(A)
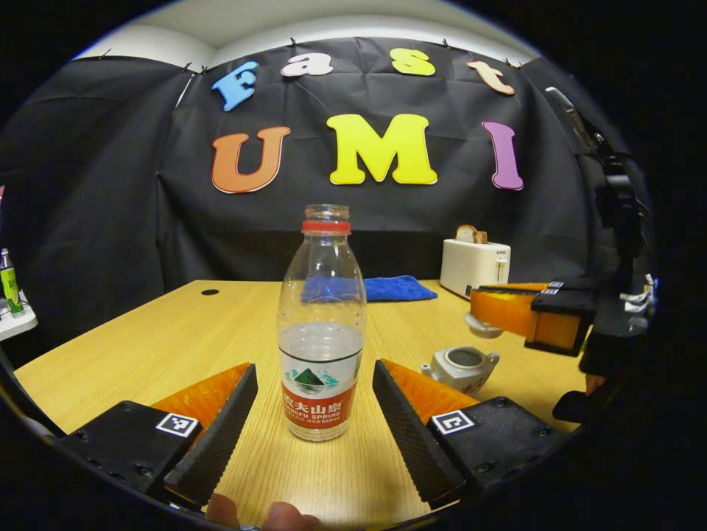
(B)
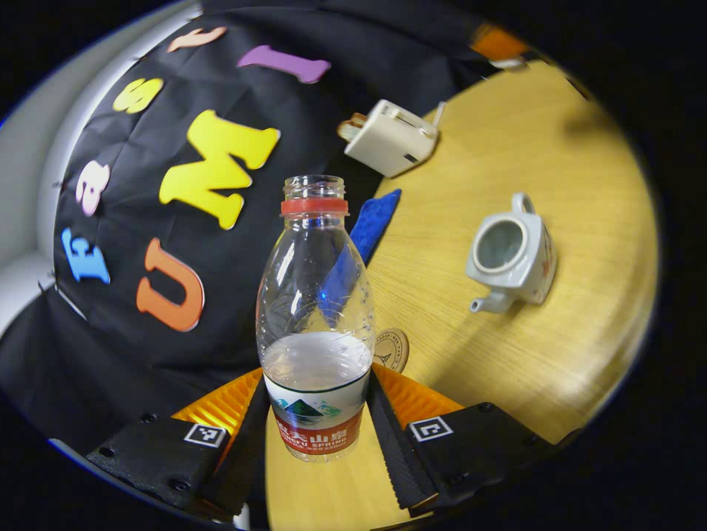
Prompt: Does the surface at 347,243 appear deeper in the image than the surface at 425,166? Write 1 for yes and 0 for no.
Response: 0

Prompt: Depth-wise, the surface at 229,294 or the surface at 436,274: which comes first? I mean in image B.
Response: The surface at 436,274

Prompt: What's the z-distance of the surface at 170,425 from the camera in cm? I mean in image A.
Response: 4.7 cm

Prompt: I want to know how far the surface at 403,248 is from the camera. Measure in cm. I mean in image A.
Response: 68.5 cm

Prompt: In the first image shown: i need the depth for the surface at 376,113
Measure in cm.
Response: 60.8 cm

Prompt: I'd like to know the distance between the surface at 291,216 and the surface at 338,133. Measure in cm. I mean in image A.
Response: 33.4 cm

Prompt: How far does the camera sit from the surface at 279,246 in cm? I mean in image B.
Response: 9.6 cm

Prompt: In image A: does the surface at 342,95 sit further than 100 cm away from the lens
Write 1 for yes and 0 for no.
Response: 0

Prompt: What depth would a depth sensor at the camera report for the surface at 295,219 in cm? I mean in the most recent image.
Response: 9.6 cm

